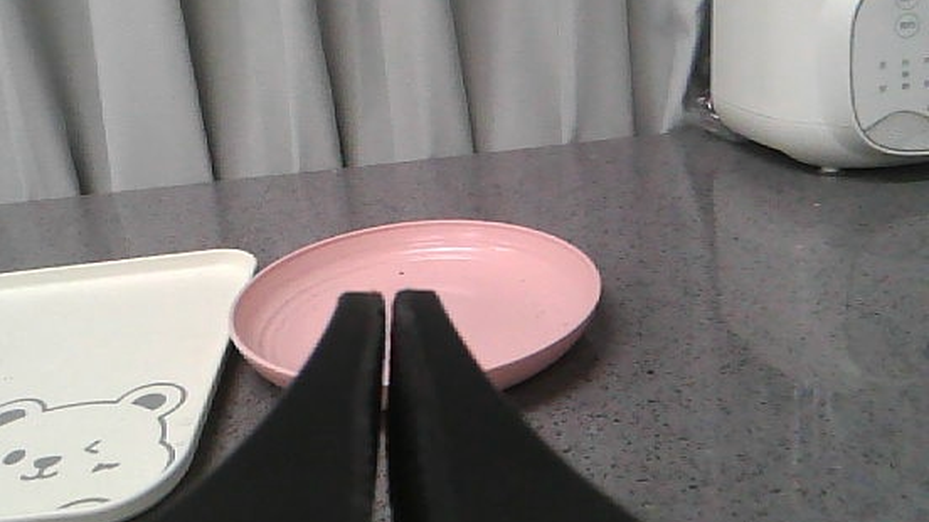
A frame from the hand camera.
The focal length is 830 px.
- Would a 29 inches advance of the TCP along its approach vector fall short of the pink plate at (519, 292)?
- no
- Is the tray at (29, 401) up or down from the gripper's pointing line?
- down
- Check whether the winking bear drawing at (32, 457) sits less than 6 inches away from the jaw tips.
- no
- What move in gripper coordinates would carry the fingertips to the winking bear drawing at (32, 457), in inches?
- left 6.3 inches / down 7.7 inches / forward 8.0 inches
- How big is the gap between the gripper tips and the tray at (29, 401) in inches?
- 14.7 inches
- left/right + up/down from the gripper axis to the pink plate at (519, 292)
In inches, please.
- right 3.0 inches / down 7.2 inches
